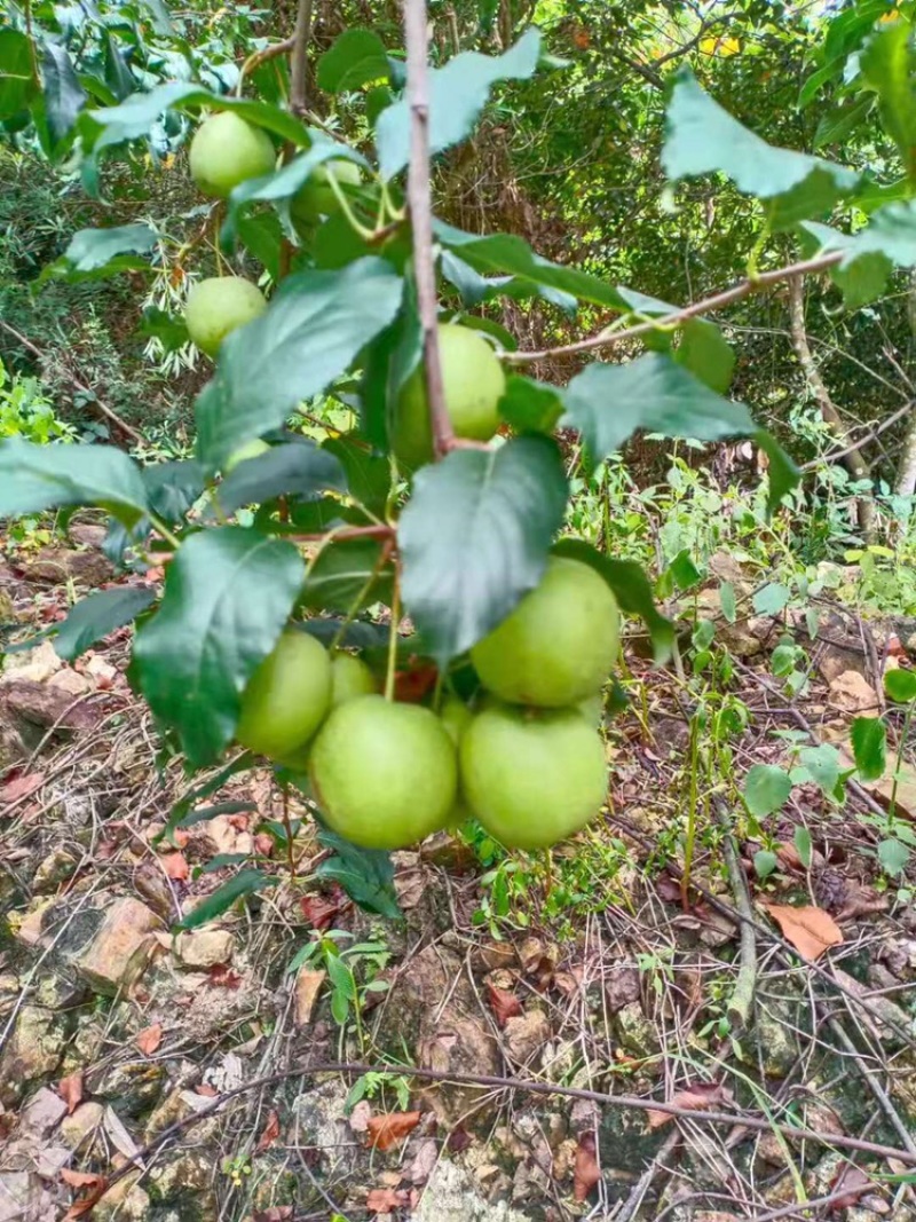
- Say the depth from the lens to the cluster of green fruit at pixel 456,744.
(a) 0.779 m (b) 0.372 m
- b
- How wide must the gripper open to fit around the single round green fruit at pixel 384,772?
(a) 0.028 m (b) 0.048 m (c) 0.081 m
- b
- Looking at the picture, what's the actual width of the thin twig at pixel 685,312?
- 0.004 m
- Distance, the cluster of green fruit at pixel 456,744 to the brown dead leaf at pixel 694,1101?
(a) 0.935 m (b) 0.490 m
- b
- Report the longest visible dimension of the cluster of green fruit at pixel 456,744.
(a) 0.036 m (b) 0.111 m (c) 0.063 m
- b
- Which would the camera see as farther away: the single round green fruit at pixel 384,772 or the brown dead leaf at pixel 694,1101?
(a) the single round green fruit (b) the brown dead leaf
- b
